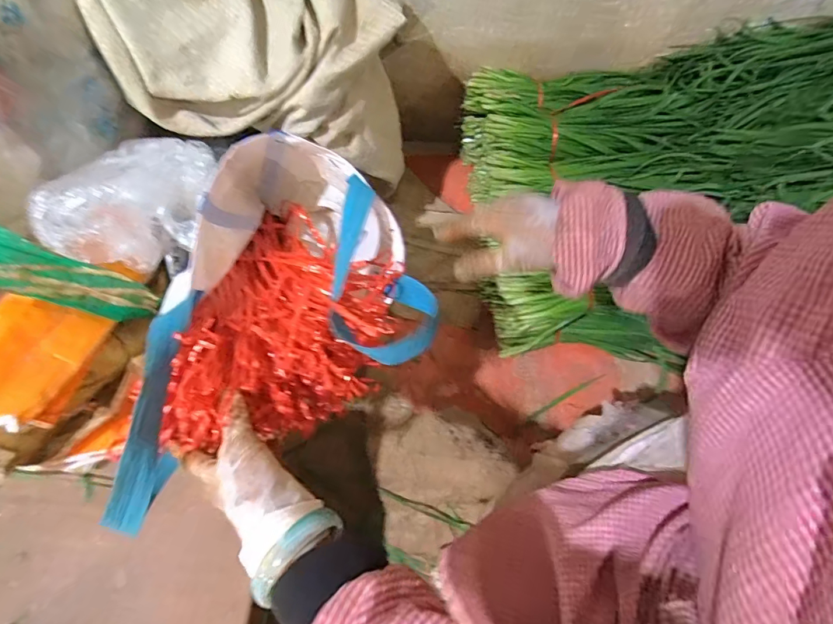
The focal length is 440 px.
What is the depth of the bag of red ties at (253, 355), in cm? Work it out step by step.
Endpoints: (303, 139), (133, 534)
Real size ≈ 40.5 cm
Size in pixels = √((303 - 133)² + (534 - 139)²) = 430 px
Depth = focal length · real size / size in pixels = 440 · 40.5 / 430 = 41.4 cm
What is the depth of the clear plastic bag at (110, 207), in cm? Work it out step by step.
Endpoints: (27, 207), (200, 207)
Real size ≈ 15.5 cm
Size in pixels = 200 - 27 = 173 px
Depth = focal length · real size / size in pixels = 440 · 15.5 / 173 = 39.4 cm
